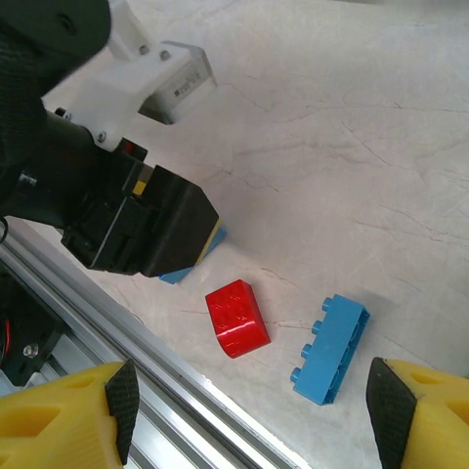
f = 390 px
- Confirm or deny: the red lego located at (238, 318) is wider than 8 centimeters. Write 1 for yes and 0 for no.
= 0
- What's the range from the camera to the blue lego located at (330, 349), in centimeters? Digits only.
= 22.6
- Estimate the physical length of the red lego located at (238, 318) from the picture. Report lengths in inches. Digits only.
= 2.0
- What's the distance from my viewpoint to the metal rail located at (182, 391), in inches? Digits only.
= 11.5
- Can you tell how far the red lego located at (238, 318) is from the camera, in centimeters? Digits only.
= 27.0
